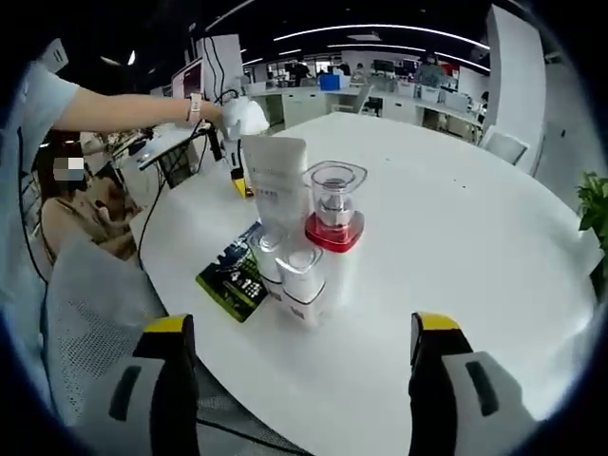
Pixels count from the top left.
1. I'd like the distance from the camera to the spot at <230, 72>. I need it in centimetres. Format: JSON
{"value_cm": 307.6}
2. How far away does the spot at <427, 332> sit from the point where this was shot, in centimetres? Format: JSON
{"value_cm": 7.5}
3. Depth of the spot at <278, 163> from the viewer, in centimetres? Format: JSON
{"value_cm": 13.2}
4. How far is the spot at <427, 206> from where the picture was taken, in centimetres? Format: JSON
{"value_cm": 33.9}
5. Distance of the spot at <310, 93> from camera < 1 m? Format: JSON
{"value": false}
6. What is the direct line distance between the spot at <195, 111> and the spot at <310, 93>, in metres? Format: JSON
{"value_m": 2.584}
